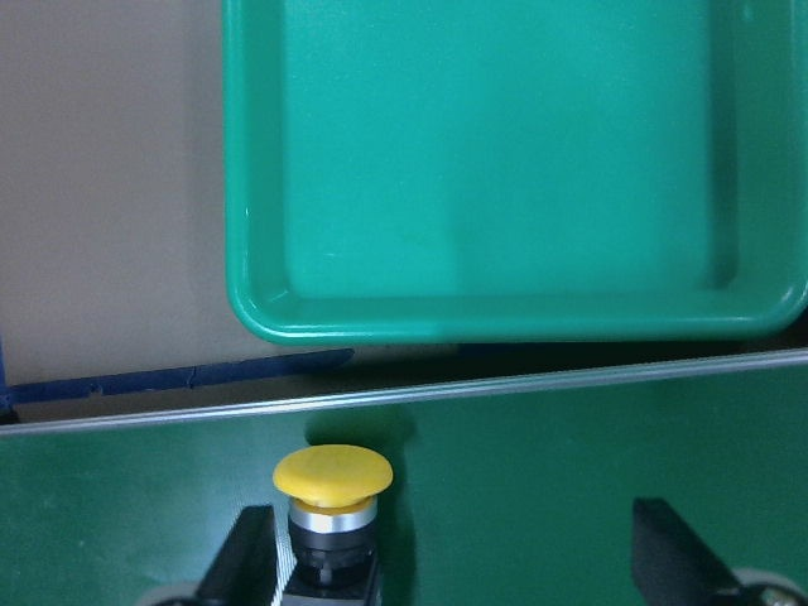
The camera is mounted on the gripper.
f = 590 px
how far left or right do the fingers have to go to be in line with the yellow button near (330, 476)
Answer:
That's 3.8 centimetres to the left.
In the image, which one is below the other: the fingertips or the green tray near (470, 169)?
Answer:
In the image, the fingertips are below the green tray near (470, 169).
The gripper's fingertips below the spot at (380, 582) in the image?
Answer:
No.
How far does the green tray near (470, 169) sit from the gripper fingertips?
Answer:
About 16.8 centimetres from the green tray near (470, 169).
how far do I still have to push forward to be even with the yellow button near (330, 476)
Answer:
Around 4.2 centimetres to go.
